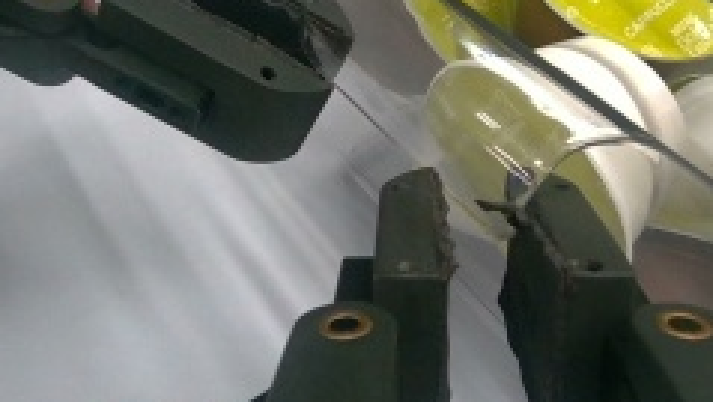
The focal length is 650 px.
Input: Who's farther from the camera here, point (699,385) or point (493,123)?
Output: point (493,123)
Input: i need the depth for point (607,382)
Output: 7.0 cm
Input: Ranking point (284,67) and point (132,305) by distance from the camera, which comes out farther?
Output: point (132,305)
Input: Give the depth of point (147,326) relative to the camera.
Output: 19.6 cm
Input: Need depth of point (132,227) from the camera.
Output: 22.0 cm
